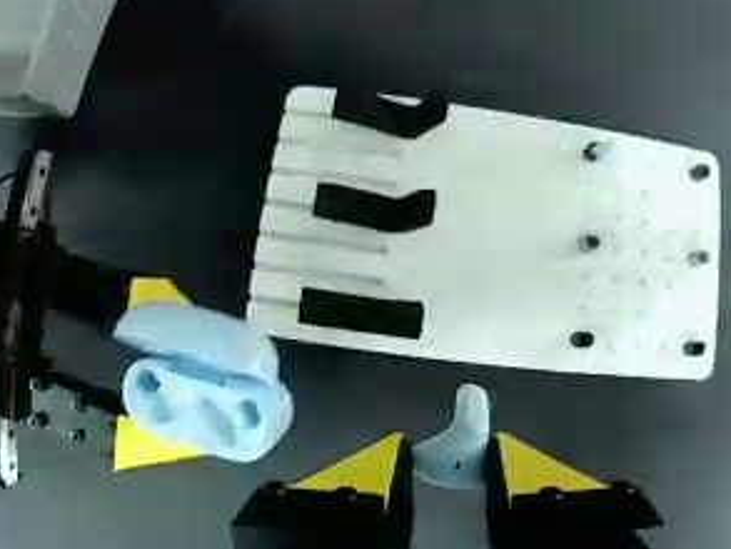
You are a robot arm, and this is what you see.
[request] What's the distance from my viewpoint to point (345,440), in mm? Roughly is fine.
[reply] 306 mm
[request] Quick sanity check: point (328,310) more than 100 mm out from the camera? (Y/N)
[reply] Y
[request] How far from point (265,300) is point (677,255), in mm? Roughly is fine.
[reply] 260 mm
[request] the depth at point (305,430), in mm? Roughly is fine.
[reply] 308 mm
[request] Is the gap between the camera and point (550,46) smaller than 400 mm? (Y/N)
[reply] Y
[request] Depth estimate for point (677,255), please. Answer in mm. Roughly is fine.
[reply] 297 mm
